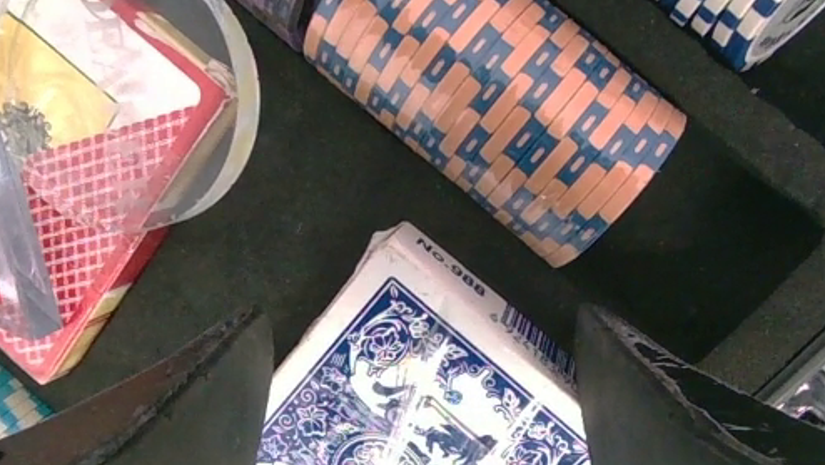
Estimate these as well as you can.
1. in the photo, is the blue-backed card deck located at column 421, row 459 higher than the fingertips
no
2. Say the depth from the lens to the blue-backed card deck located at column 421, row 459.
~157 mm
